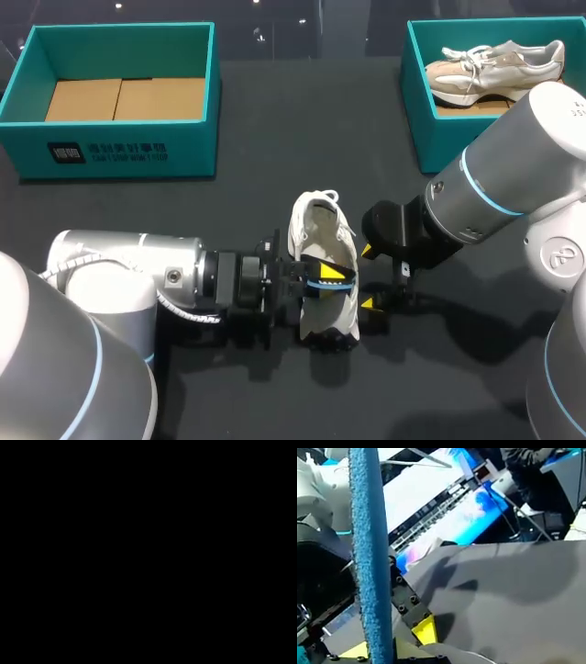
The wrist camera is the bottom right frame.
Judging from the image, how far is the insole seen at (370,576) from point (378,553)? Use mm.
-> 8mm
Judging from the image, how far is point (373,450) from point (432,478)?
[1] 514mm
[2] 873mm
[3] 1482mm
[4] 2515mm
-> [4] 2515mm
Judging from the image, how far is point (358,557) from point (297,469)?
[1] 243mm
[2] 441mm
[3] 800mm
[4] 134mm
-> [1] 243mm
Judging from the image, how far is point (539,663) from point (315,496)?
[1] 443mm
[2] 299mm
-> [2] 299mm
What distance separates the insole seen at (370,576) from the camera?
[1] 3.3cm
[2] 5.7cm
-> [2] 5.7cm
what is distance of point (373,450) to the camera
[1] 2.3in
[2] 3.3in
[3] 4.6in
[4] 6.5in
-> [1] 2.3in
